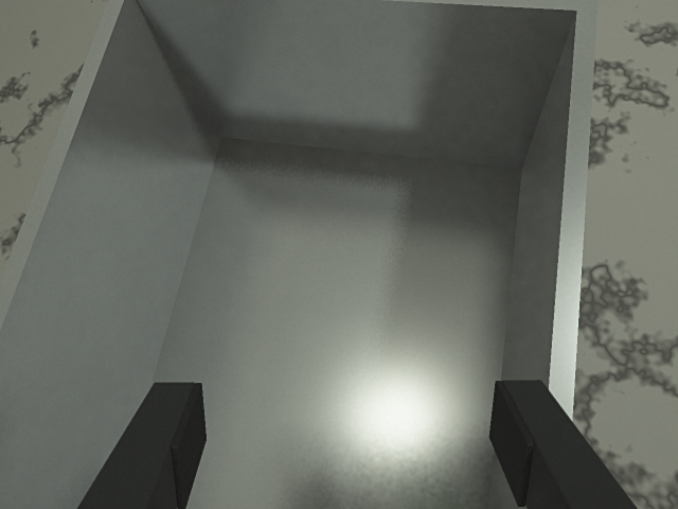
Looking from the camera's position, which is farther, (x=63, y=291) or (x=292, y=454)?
(x=292, y=454)

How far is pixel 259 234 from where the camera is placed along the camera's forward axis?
0.186m

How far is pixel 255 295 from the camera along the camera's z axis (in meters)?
0.179

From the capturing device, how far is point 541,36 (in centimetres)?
12.7

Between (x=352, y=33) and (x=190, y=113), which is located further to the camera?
(x=190, y=113)

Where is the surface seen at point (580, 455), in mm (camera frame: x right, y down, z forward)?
(30, 25, 72)

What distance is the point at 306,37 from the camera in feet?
0.465

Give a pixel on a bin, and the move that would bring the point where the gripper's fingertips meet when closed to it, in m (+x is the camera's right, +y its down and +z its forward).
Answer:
[303, 246], offset (-0.013, -0.026, 0.093)

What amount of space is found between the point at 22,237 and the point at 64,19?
0.503 ft

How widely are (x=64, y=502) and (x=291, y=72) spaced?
12.2 centimetres

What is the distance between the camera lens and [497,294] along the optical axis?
0.555 feet

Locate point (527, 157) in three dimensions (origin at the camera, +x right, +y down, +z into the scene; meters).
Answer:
(0.056, -0.029, 0.172)

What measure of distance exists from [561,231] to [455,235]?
7.4cm

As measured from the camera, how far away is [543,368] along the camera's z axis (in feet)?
0.331

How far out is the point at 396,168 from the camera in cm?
18.7

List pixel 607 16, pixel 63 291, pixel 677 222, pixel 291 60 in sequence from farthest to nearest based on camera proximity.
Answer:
pixel 607 16
pixel 677 222
pixel 291 60
pixel 63 291

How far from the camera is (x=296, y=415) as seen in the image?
6.51 inches

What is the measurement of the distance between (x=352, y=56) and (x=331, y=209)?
0.176 feet
